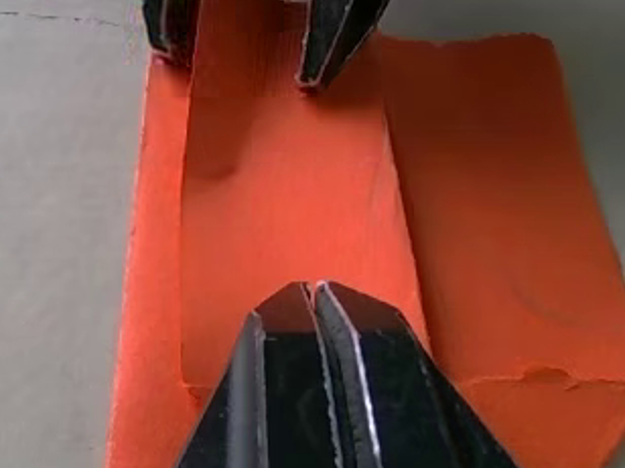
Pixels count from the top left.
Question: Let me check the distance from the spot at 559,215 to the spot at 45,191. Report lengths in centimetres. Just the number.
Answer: 7.9

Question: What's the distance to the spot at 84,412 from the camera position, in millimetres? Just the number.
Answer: 96

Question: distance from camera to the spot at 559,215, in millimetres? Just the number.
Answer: 129

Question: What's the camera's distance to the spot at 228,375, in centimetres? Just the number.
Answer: 7.8

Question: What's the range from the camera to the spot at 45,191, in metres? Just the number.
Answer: 0.117

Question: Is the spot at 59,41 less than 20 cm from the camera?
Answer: Yes.

